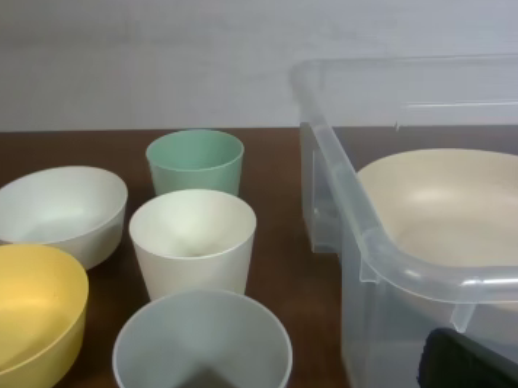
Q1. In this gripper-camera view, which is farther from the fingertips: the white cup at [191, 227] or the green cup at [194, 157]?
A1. the green cup

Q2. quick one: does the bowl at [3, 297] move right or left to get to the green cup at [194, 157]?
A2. right

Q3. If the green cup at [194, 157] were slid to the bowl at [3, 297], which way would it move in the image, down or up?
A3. down

